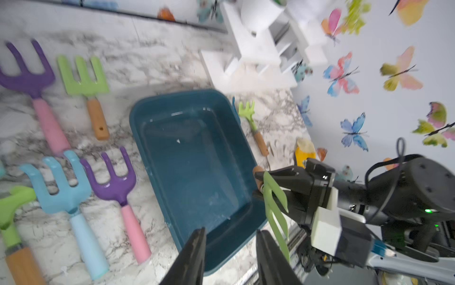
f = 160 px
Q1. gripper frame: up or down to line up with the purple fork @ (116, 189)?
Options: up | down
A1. down

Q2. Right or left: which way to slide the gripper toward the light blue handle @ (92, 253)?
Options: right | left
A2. left

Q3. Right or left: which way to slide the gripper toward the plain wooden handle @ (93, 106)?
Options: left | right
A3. left

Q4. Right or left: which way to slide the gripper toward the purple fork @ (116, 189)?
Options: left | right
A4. left

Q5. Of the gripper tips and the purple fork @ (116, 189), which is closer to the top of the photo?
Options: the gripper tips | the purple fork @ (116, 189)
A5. the purple fork @ (116, 189)

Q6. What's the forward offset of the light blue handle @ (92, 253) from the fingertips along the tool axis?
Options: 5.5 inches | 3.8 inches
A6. 3.8 inches

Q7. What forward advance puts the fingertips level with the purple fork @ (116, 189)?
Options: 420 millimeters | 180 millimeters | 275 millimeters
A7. 180 millimeters

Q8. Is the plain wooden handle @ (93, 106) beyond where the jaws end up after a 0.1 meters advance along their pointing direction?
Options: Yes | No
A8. Yes

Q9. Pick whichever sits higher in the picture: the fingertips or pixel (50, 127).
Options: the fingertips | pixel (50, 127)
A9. pixel (50, 127)

